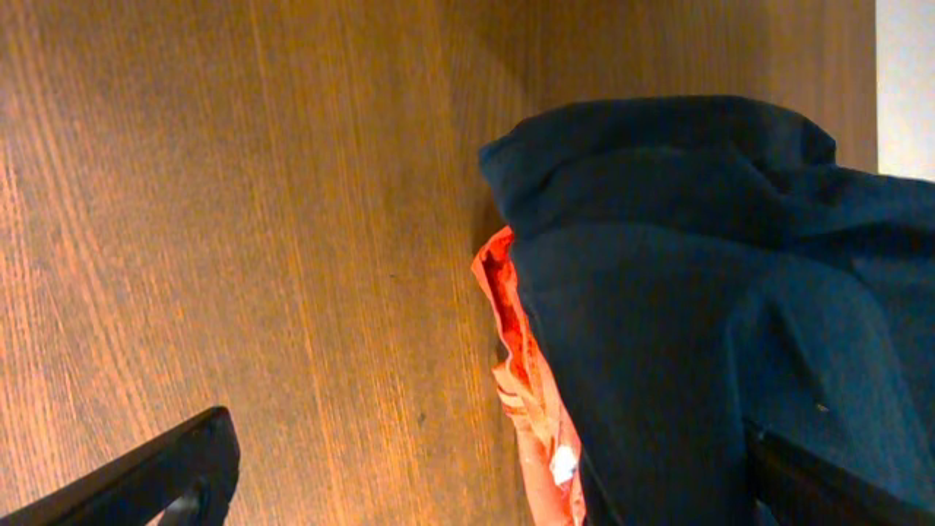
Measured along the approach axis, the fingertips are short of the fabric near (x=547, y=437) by 14 cm.
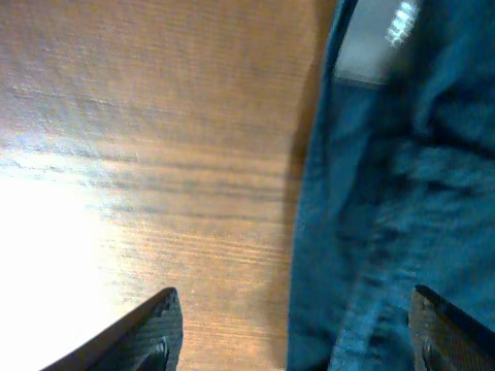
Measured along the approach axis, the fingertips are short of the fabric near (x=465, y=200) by 5 cm.
